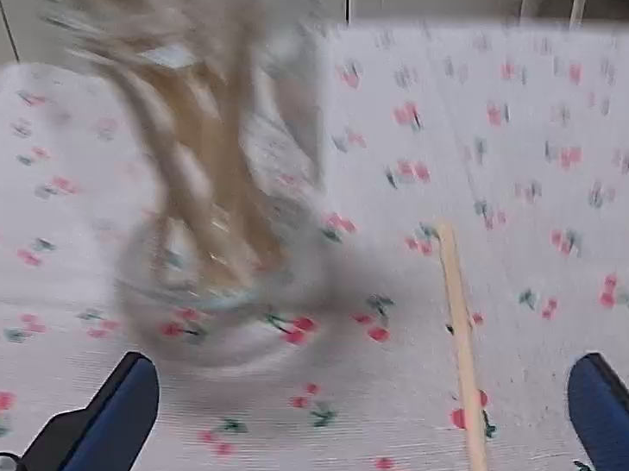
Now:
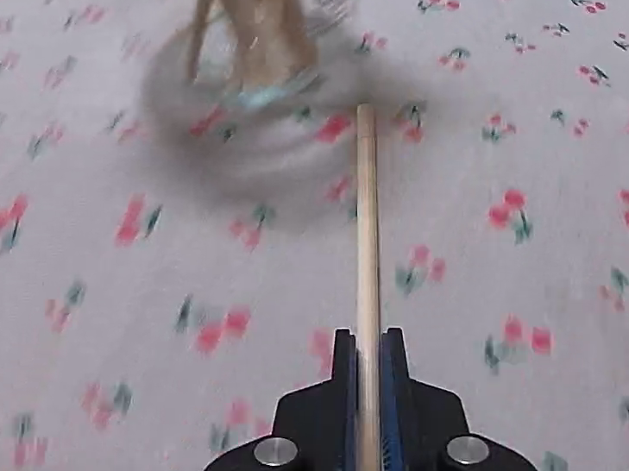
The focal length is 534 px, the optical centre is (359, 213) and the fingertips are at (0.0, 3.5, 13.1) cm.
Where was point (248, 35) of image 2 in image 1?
[208, 244]
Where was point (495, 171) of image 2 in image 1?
[461, 367]
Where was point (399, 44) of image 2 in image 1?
[366, 227]
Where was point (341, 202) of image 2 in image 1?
[308, 409]
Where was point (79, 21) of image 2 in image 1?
[54, 192]
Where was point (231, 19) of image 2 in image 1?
[189, 228]
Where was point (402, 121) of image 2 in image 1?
[369, 318]
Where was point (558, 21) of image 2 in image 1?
[531, 180]
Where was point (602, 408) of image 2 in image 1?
out of view
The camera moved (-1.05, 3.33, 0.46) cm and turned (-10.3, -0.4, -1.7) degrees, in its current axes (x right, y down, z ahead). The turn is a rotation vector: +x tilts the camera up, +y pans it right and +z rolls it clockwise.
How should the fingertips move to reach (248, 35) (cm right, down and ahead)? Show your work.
Match in image 1: (208, 244)
Lens distortion: too large to triangulate
Depth ≈ 14.9 cm
Right of the camera ≈ -3.3 cm
Down from the camera ≈ -5.2 cm
Offset = (right, down, depth) - fingertips = (-3.3, -5.2, 14.9) - (0.0, 3.5, 13.1) = (-3.3, -8.7, 1.8) cm
If I closed now, would that point be between the fingertips? no
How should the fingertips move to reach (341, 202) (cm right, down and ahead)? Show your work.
Match in image 1: (308, 409)
Lens distortion: too large to triangulate
Depth ≈ 15.4 cm
Right of the camera = (x - centre x) × depth / focal length = (341 - 359) × 15.4 / 534 = -0.5 cm
Down from the camera = (y - centre y) × depth / focal length = (202 - 213) × 15.4 / 534 = -0.3 cm
Offset = (right, down, depth) - fingertips = (-0.5, -0.3, 15.4) - (0.0, 3.5, 13.1) = (-0.5, -3.8, 2.3) cm
If I closed now, would that point be between the fingertips? no
